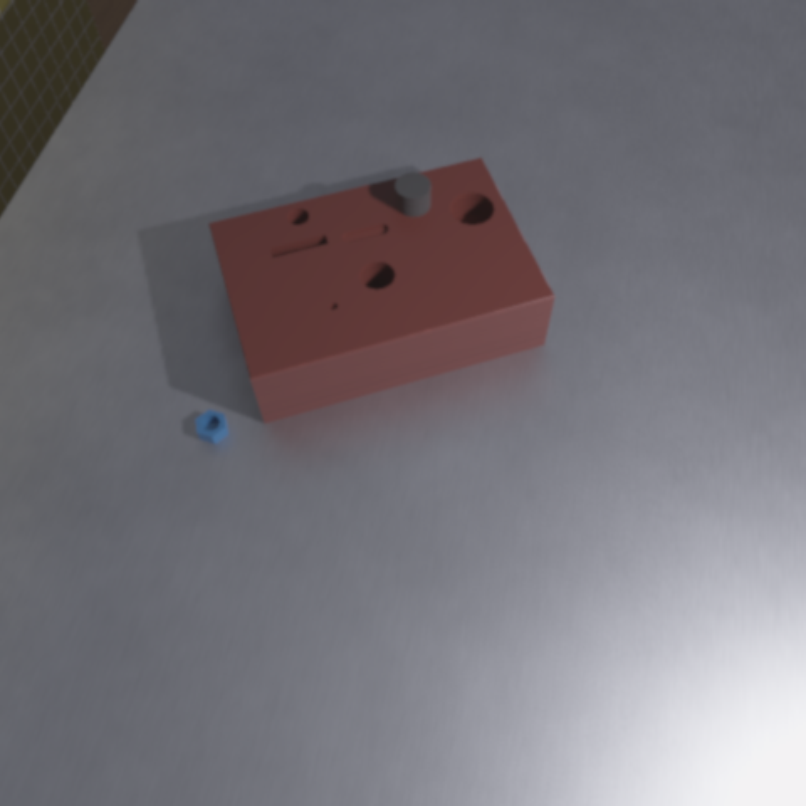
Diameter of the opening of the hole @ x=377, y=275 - 2.0 centimeters
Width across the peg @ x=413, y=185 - 2.1 centimeters
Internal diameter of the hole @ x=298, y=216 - 1.3 centimeters
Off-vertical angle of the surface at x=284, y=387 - 0 deg
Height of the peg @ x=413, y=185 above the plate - 1.5 centimeters
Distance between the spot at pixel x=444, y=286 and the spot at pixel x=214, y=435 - 15.4 centimeters
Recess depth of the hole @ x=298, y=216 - 1.1 centimeters
